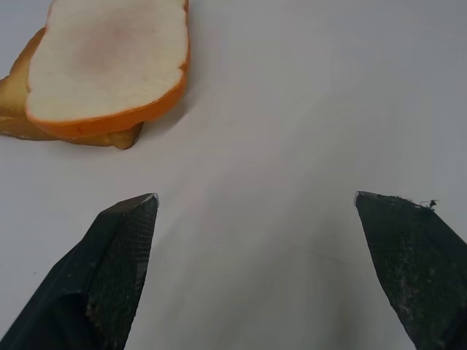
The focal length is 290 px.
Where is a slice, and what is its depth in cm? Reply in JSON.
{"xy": [109, 63], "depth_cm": 18.3}
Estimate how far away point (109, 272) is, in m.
0.064
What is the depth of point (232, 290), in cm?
13.3
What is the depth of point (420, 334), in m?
0.068
